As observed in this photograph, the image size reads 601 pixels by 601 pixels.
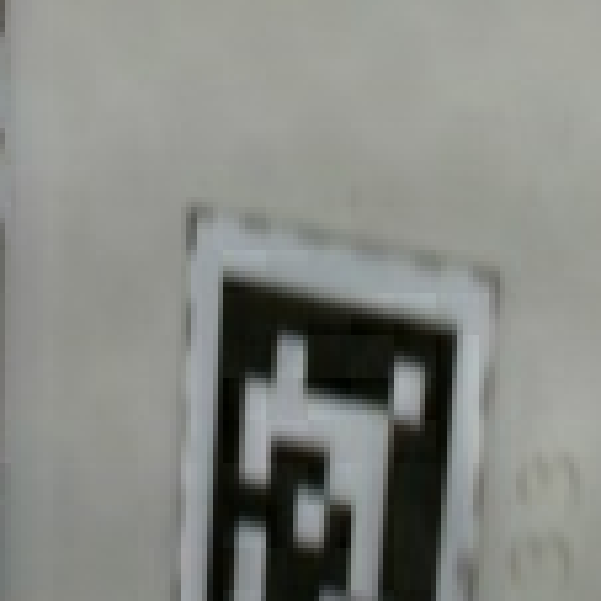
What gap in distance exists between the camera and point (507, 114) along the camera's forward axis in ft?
0.218

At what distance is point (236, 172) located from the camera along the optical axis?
0.069 meters

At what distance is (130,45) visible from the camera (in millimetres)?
68

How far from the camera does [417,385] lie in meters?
0.070

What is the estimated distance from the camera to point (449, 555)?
0.072 meters

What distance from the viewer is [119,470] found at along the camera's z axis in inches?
2.91

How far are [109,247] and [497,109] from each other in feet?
0.107

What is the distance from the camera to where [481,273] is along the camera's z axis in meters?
0.069

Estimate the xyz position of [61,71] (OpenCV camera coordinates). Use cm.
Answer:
(-2.0, -1.1, 6.9)

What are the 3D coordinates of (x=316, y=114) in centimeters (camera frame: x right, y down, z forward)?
(0.1, -0.8, 6.8)

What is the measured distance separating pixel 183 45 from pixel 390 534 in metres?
0.029

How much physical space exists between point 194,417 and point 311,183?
1.5 cm

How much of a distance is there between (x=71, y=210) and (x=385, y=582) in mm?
32

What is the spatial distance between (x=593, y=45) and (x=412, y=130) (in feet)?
0.046

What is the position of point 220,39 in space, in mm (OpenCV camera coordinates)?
(-6, -12, 67)

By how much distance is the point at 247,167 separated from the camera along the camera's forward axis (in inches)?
2.71

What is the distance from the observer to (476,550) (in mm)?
72
